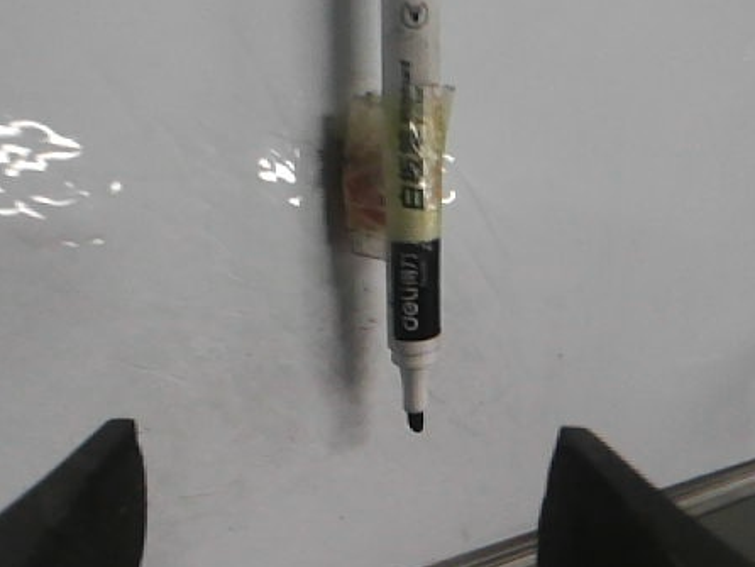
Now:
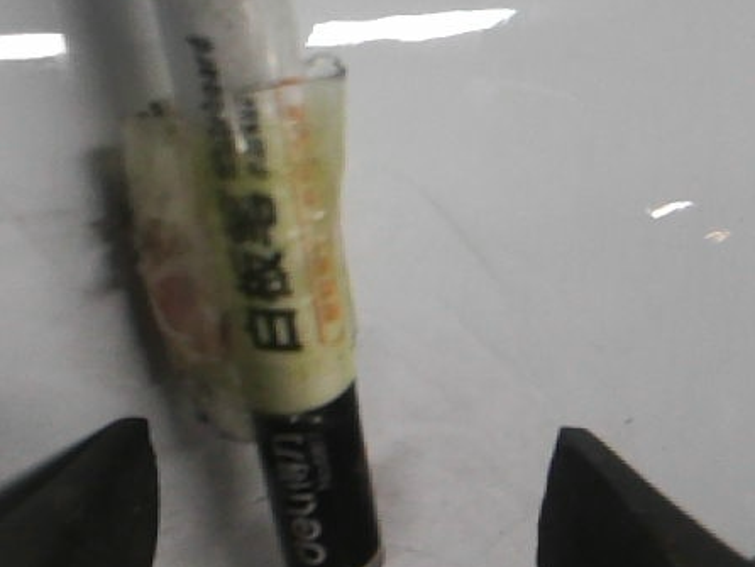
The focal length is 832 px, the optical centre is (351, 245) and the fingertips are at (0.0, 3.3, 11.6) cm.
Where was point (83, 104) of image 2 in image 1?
[326, 93]
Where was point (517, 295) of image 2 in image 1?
[504, 251]
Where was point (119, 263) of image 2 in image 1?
[325, 174]
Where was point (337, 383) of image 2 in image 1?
[437, 231]
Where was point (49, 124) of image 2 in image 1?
[311, 99]
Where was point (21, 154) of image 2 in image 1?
[297, 111]
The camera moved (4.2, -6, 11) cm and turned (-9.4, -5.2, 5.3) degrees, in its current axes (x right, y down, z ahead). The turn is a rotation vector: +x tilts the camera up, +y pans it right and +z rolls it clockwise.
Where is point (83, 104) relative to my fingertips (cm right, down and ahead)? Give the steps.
Match in image 1: (326, 93)
Lens distortion: small
With the camera's turn undone = (326, 93) rotated by (9.4, 5.2, -5.3) degrees = (381, -54)
Parallax in x = 381 - 83 = 298 px
Pixels from centre = 381 - 351 = 30 px
Depth = (focal length · move right - pixels from centre · move ahead) / parallax = (832 · 4.2 - 30 · 11) / 298 = (3494.4 - 330) / 298 = 3164.4 / 298 = 10.6 cm
Right of the camera = (x - centre x) · depth / focal length = (83 - 351) · 10.6 / 832 = -3.4 cm
Down from the camera = (y - centre y) · depth / focal length = (104 - 245) · 10.6 / 832 = -1.8 cm
Offset = (right, down, depth) - fingertips = (-3.4, -1.8, 10.6) - (0.0, 3.3, 11.6) = (-3.4, -5.1, -1.0) cm
Would closing now pinch that exact spot? no
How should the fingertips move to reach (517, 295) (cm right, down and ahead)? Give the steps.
Match in image 1: (504, 251)
Lens distortion: small
With the camera's turn undone = (504, 251) rotated by (9.4, 5.2, -5.3) degrees = (580, 94)
Parallax in y = 94 - 295 = -201 px
Pixels from centre = 94 - 245 = -151 px
Depth = (focal length · move down - pixels from centre · move ahead) / parallax = (832 · (-6) - (-151) · 11) / (-201) = (-4992 - (-1661)) / (-201) = -3331 / (-201) = 16.6 cm
Right of the camera = (x - centre x) · depth / focal length = (517 - 351) · 16.6 / 832 = 3.3 cm
Down from the camera = (y - centre y) · depth / focal length = (295 - 245) · 16.6 / 832 = 1.0 cm
Offset = (right, down, depth) - fingertips = (3.3, 1.0, 16.6) - (0.0, 3.3, 11.6) = (3.3, -2.3, 5.0) cm
Would closing now pinch that exact spot? no
